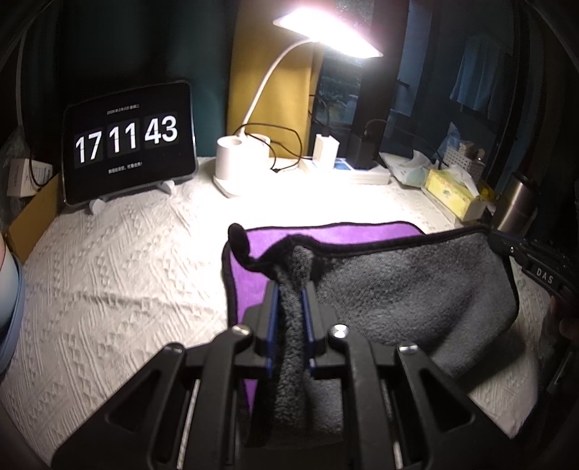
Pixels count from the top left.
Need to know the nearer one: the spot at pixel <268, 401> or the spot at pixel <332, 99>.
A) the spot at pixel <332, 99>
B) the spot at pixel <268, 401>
B
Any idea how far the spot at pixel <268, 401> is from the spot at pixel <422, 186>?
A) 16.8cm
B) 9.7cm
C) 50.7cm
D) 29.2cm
C
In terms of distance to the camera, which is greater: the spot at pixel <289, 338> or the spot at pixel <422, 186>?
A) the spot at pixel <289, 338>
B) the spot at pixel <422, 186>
B
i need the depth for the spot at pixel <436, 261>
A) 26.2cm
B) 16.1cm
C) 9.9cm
B
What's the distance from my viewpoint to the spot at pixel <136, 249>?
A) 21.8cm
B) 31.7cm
A
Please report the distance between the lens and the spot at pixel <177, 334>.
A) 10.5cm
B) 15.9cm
B
